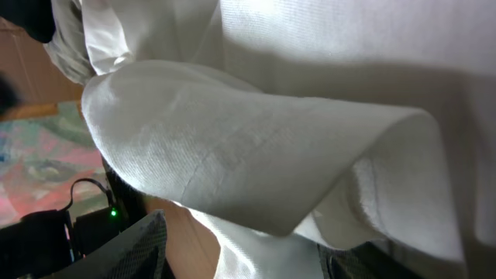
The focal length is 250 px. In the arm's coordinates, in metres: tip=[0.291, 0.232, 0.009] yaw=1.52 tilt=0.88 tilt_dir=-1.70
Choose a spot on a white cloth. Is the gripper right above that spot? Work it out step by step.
White cloth: at (386, 53)
Spot straight below the gripper: (245, 230)
Offset right in the image ≈ 0.028 m
Offset up in the image ≈ 0.064 m
Image right, in the arm's axes = (cos(yaw), sin(yaw)) = (cos(1.52), sin(1.52)) = (0.051, 0.999)
Image up, in the arm's axes = (-sin(yaw), cos(yaw)) = (-0.999, 0.051)
Move = offset right · image right + offset up · image up = 0.028 · (0.051, 0.999) + 0.064 · (-0.999, 0.051) = (-0.063, 0.031) m
New position = tip + move = (0.291, 0.232) + (-0.063, 0.031) = (0.228, 0.263) m
Distance to move = √((-0.063)² + 0.031²) = 0.070 m
Lined up (within 0.02 m)? 0.070 ≥ 0.02, so no
